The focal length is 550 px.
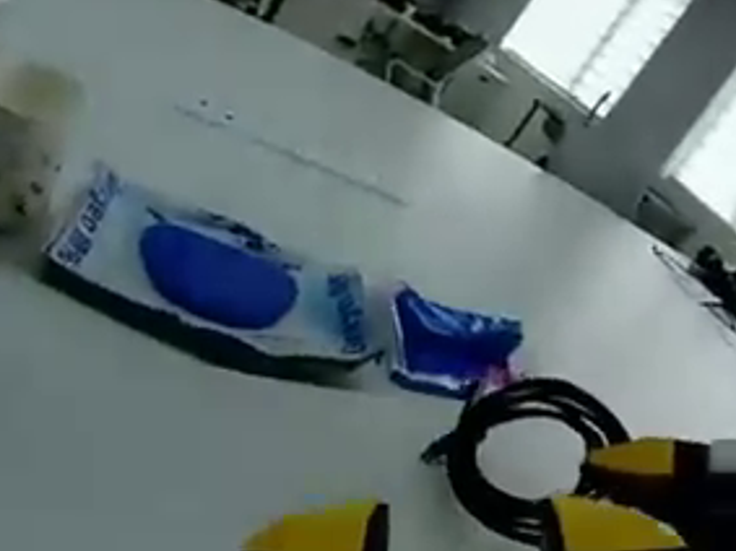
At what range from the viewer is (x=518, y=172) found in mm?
1140

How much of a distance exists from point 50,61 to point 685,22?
11.610 ft

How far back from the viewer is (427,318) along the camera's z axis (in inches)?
15.85

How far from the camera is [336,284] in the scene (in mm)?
390

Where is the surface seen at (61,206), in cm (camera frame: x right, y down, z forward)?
(-20.4, -4.2, 31.9)

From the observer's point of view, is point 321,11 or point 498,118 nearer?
point 321,11

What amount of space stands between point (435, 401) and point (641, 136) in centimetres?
311.0

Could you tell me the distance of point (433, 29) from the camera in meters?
3.372

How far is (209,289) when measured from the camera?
32.2 centimetres

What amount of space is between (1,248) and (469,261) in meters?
0.472

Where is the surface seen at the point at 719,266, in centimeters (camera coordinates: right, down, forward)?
(108.6, -2.3, 145.9)

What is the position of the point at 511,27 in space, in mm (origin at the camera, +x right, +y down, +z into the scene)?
(1238, -2269, 4511)

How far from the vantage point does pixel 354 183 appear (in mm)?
608

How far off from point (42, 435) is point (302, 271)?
0.225 meters

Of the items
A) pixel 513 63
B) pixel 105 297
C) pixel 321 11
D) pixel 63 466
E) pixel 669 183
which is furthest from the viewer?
pixel 513 63

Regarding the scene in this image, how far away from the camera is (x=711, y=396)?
687 mm

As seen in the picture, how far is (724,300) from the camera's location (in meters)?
1.366

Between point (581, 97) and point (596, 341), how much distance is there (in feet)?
11.387

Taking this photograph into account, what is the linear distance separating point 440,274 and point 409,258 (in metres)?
0.036

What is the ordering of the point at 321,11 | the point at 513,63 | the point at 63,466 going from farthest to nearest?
the point at 513,63 → the point at 321,11 → the point at 63,466

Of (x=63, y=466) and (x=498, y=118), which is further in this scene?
(x=498, y=118)

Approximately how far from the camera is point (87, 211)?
0.982 feet

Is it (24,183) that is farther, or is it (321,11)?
(321,11)
